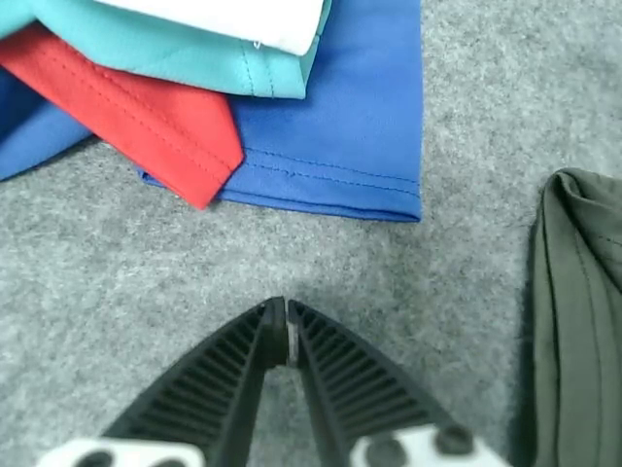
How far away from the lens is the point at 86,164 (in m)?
0.153

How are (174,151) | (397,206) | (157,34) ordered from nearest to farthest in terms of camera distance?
(157,34) < (174,151) < (397,206)

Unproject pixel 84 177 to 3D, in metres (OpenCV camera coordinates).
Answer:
(-0.078, -0.020, 0.152)

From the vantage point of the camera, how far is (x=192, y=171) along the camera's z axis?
5.75 inches

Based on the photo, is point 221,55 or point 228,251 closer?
point 221,55

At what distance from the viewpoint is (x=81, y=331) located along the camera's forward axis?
14.0cm

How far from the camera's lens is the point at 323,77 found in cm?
17.3

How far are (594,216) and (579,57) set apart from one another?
86 millimetres

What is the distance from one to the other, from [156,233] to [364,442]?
107mm

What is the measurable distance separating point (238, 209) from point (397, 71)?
0.089 meters

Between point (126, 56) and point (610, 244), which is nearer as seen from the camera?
point (126, 56)

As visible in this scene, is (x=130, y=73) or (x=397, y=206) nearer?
(x=130, y=73)

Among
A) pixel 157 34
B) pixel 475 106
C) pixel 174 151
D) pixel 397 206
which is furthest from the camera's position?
pixel 475 106

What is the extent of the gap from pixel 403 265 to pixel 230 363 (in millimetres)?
91

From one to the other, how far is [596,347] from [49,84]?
21.7cm

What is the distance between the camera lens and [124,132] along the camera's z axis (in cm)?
13.8

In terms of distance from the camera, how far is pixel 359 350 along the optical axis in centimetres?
10.1

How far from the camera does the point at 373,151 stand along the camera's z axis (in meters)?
0.173

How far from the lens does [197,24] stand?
0.391 ft

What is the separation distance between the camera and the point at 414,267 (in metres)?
0.170

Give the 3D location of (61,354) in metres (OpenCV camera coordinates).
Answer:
(-0.077, 0.037, 0.138)

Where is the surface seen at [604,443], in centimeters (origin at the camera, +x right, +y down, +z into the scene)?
(11.4, 8.1, 16.8)

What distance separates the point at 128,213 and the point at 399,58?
125 mm
